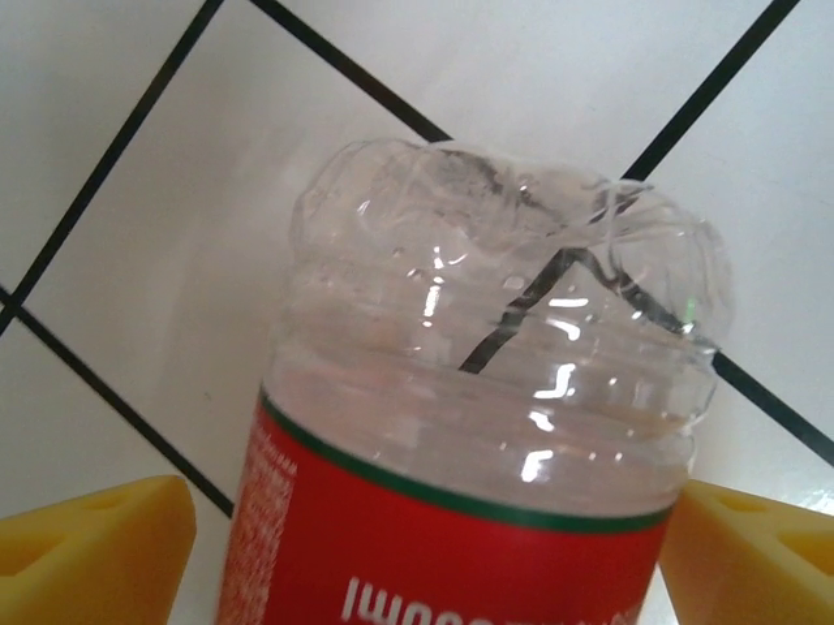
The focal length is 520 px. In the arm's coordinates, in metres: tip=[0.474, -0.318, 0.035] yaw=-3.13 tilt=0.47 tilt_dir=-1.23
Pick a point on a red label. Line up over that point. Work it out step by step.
Red label: at (340, 539)
Going straight down, the gripper lands at: (422, 502)
Offset right in the picture ≈ -0.003 m
Offset up in the picture ≈ 0.011 m (measured in the arm's xy plane; from this camera angle, the point appears below the landing spot)
Picture right, in the arm's axes = (cos(yaw), sin(yaw)) = (cos(-3.13), sin(-3.13)) = (-1.000, -0.012)
Picture up, in the arm's axes = (-sin(yaw), cos(yaw)) = (0.012, -1.000)
Move = offset right · picture right + offset up · picture up = -0.003 · (-1.000, -0.012) + 0.011 · (0.012, -1.000) = (0.003, -0.011) m
New position = tip + move = (0.474, -0.318) + (0.003, -0.011) = (0.477, -0.329) m
Length of the move = √(0.003² + (-0.011)²) = 0.011 m
Lined up to begin with (within 0.02 m)? 0.011 < 0.02, so yes
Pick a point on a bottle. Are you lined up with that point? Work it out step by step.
Bottle: at (568, 274)
Going straight down, the gripper lands at: (422, 502)
Offset right in the picture ≈ 0.028 m
Offset up in the picture ≈ 0.043 m
Picture right, in the arm's axes = (cos(yaw), sin(yaw)) = (cos(-3.13), sin(-3.13)) = (-1.000, -0.012)
Picture up, in the arm's axes = (-sin(yaw), cos(yaw)) = (0.012, -1.000)
Move = offset right · picture right + offset up · picture up = 0.028 · (-1.000, -0.012) + 0.043 · (0.012, -1.000) = (-0.027, -0.043) m
New position = tip + move = (0.474, -0.318) + (-0.027, -0.043) = (0.447, -0.361) m
Length of the move = √((-0.027)² + (-0.043)²) = 0.051 m
Lined up (within 0.02 m)? 0.051 ≥ 0.02, so no
